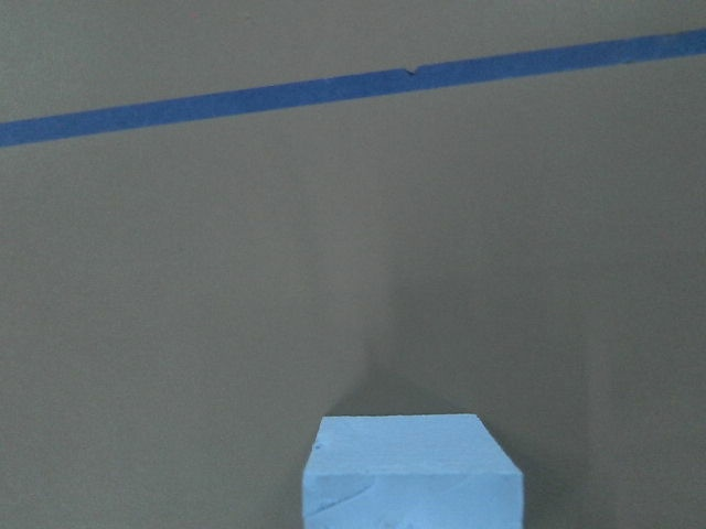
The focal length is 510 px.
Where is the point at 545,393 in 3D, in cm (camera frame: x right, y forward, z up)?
(7.6, 20.2, -5.0)

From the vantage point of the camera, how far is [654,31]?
205mm

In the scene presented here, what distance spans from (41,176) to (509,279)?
0.20 metres

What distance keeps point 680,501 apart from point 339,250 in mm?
167

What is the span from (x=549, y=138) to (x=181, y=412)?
7.27 inches

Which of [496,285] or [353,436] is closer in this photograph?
[353,436]

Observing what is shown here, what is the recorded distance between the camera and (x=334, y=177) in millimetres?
207

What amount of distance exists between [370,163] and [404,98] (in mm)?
30

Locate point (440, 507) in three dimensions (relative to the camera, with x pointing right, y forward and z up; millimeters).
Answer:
(24, 138, -65)

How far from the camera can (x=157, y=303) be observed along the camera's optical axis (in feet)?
0.68

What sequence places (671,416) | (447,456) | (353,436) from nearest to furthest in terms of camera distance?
(447,456) → (353,436) → (671,416)

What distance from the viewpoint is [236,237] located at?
0.21 m

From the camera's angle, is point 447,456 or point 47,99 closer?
point 447,456

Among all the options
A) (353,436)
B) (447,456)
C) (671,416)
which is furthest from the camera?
(671,416)

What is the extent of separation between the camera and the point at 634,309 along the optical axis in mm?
202

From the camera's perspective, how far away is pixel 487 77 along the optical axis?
0.678ft

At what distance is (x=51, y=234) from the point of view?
0.21 metres

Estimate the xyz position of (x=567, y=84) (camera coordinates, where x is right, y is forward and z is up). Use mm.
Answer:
(86, 206, 73)

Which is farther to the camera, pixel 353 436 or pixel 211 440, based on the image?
pixel 211 440

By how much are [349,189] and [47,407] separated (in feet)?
0.50

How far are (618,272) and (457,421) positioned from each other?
87 mm

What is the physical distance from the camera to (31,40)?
8.34 inches

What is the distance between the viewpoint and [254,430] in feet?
0.67
